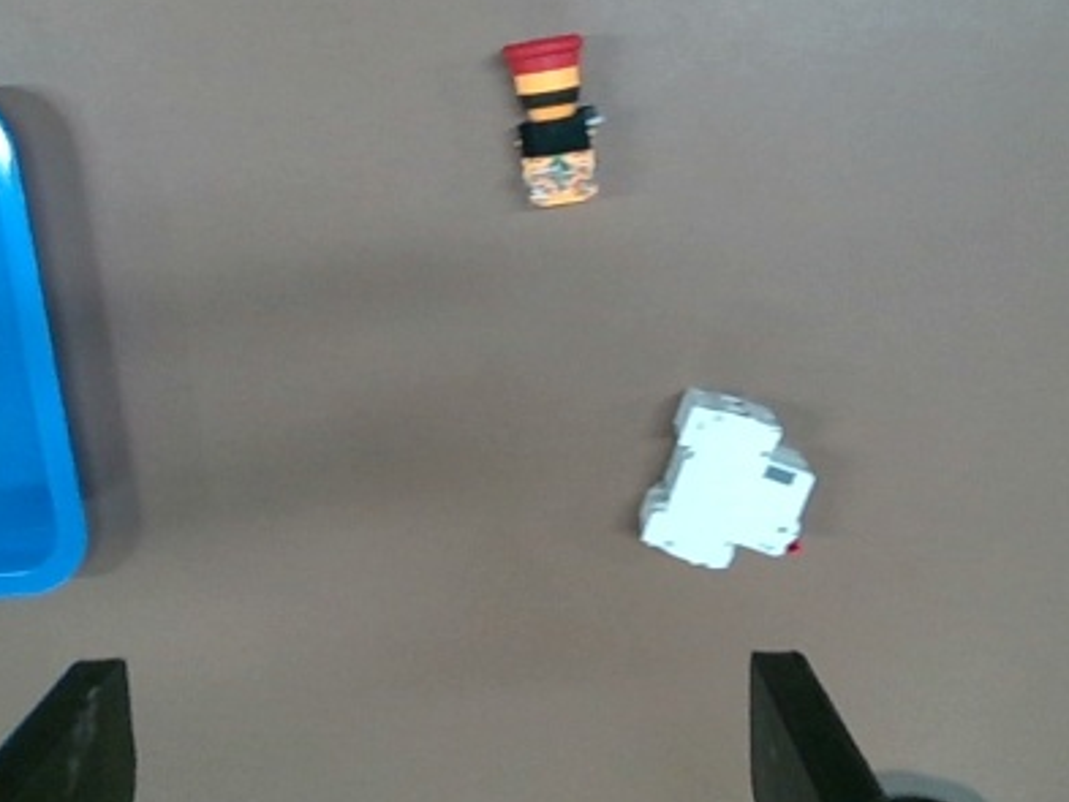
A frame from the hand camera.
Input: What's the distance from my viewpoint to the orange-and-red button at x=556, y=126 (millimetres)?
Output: 485 millimetres
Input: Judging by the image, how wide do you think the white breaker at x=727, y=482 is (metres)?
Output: 0.068 metres
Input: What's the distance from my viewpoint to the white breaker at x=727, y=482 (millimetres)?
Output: 503 millimetres
